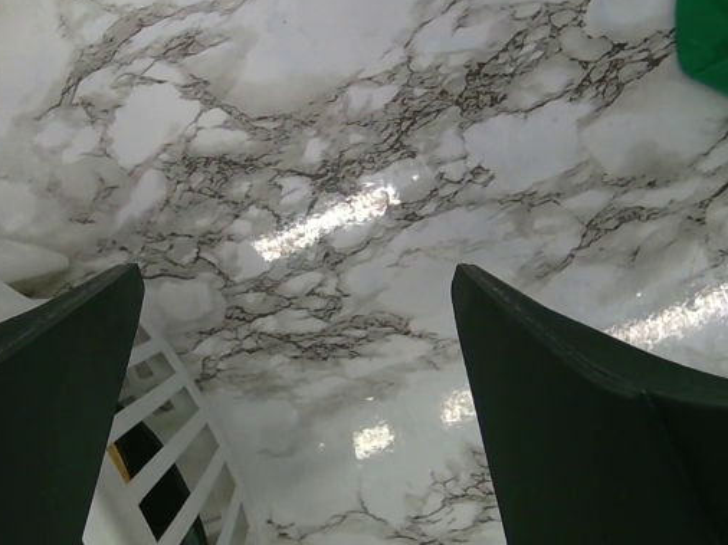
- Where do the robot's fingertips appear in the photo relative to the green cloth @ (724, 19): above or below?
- below
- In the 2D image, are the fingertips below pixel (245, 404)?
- no
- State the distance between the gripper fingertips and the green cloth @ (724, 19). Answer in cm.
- 26.2 cm
